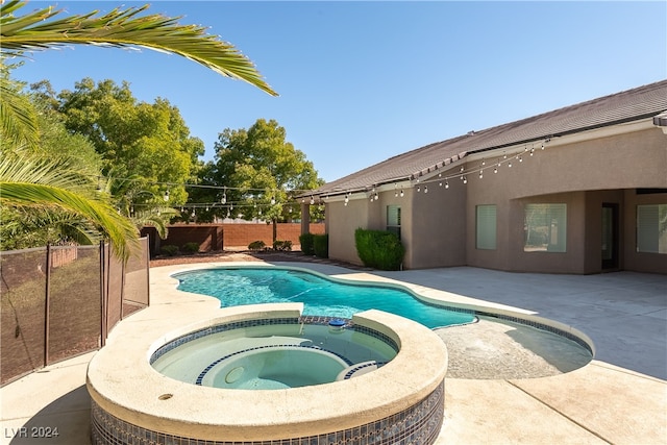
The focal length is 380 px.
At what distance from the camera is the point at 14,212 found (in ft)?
19.5

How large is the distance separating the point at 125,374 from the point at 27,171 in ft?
7.57

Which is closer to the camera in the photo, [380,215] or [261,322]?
[261,322]

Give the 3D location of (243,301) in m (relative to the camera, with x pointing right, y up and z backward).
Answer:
(-2.81, -2.47, -11.69)

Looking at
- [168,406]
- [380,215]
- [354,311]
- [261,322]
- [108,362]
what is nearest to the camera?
[168,406]

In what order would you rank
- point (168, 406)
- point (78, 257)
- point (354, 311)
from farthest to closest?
1. point (354, 311)
2. point (78, 257)
3. point (168, 406)

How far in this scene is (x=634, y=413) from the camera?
4359mm

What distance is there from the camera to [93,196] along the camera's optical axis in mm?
3945

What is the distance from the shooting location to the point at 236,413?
10.7ft

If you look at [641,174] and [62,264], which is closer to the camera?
[62,264]

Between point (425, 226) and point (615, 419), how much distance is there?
12101 mm

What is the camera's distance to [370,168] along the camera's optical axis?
3020 cm

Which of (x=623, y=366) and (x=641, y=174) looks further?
(x=641, y=174)

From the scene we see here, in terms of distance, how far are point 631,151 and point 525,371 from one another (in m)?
9.09

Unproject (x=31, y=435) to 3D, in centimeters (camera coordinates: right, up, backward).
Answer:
(-318, -224, -396)

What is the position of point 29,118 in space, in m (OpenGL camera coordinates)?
(-4.13, 1.42, -5.11)

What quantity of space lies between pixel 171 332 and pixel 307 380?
99.9 inches

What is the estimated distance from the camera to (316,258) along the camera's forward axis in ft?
72.1

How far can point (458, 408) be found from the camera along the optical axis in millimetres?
4578

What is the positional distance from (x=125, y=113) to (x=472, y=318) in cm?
1917

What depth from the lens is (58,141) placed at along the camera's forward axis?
11.4 metres

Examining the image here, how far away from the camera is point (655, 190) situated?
1499cm

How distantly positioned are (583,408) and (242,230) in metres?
29.0
